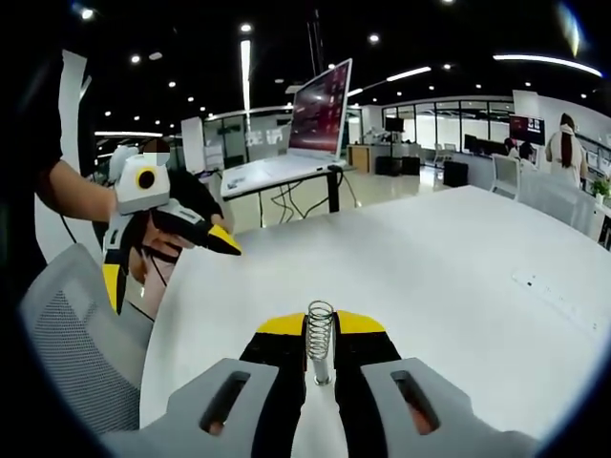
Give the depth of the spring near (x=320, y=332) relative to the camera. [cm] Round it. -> 12 cm.
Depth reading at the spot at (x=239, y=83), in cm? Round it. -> 375 cm.
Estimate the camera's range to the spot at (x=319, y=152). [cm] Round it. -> 47 cm.
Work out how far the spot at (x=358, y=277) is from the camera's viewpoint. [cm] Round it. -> 31 cm.
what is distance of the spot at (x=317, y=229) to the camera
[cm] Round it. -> 48 cm.
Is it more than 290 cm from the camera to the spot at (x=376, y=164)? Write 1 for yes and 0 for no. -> 1
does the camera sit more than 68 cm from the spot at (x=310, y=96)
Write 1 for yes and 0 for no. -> 0
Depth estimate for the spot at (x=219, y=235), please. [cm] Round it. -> 21 cm.
